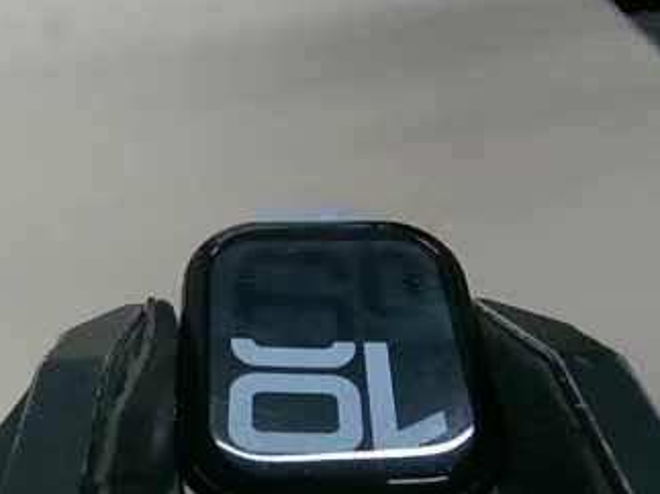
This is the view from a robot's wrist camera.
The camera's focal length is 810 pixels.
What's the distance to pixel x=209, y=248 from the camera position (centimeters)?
About 9.8 centimeters.
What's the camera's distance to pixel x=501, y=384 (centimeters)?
About 8.9 centimeters.
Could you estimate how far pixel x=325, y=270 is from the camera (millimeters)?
About 96 millimeters.
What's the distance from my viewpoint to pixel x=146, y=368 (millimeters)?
About 84 millimeters.
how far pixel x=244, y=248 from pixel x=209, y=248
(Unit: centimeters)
About 0.4 centimeters.
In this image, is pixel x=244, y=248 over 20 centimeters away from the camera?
No.
